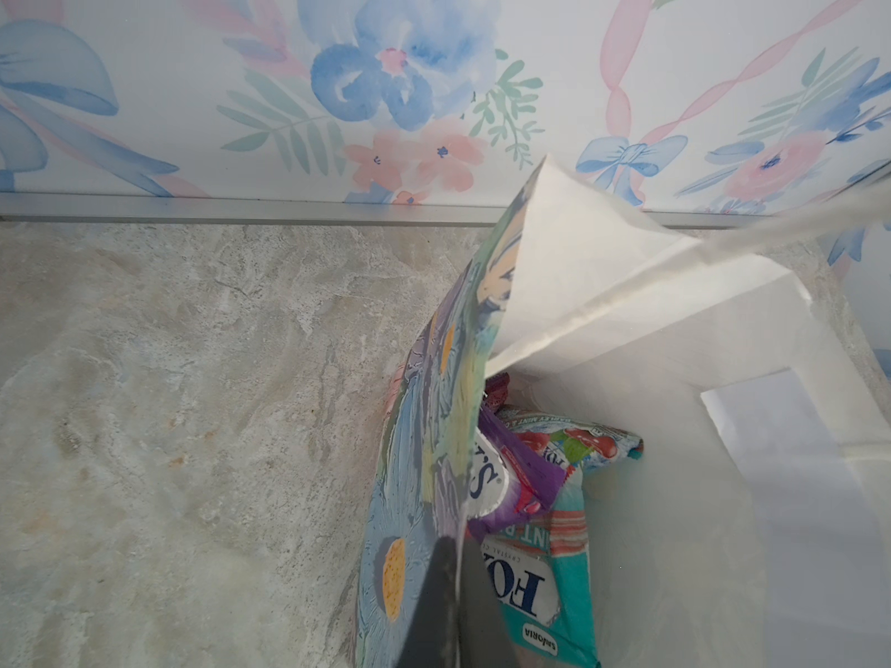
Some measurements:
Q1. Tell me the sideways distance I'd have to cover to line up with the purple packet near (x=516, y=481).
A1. right by 0.030 meters

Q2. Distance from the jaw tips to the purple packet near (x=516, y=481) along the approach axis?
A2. 0.082 meters

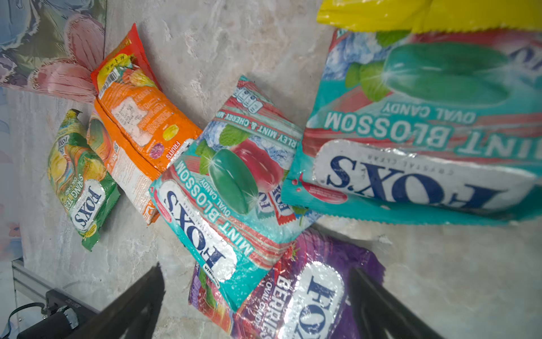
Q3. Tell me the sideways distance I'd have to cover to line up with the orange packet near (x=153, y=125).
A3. left by 0.103 meters

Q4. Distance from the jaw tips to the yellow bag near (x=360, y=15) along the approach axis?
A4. 0.064 meters

